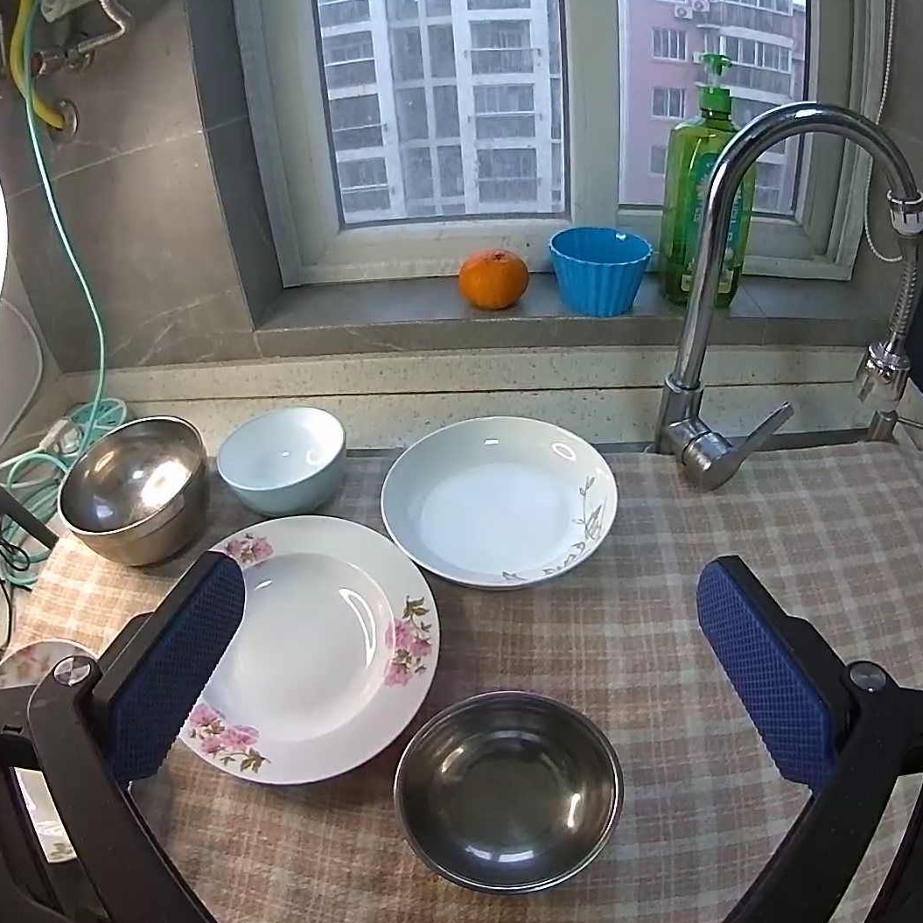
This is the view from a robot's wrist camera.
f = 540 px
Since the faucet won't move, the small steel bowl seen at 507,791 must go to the right in the image to meet it.
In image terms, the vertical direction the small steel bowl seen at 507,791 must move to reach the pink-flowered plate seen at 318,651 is up.
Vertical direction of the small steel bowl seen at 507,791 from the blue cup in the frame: down
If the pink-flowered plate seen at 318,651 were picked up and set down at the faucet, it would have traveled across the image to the right.
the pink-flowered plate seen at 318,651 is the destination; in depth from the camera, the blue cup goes closer
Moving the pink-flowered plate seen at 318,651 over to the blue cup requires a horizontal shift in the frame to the right.
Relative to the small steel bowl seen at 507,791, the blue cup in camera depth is farther.
